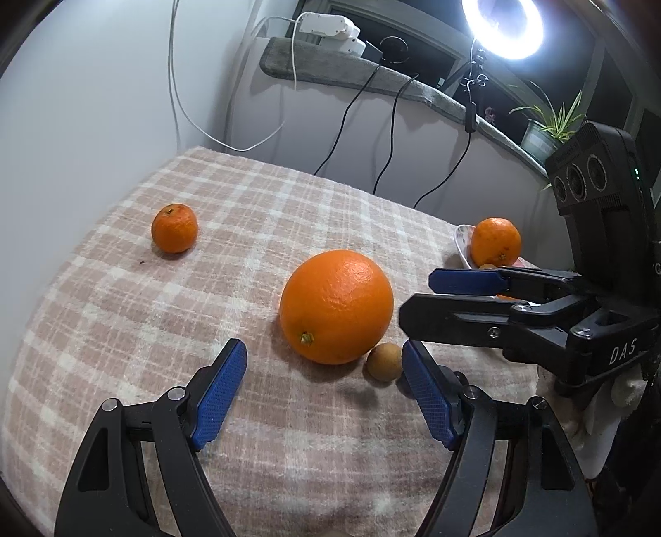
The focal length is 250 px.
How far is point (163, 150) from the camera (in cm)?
24.9
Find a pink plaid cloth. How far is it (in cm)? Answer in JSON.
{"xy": [123, 330], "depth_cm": 11.6}
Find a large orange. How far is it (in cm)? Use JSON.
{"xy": [337, 305], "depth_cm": 11.9}
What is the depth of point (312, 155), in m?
0.480
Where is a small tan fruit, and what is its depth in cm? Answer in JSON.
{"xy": [385, 362], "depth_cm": 14.3}
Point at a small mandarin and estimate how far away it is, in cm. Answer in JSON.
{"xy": [174, 227], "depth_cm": 15.9}
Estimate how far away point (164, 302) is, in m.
0.141
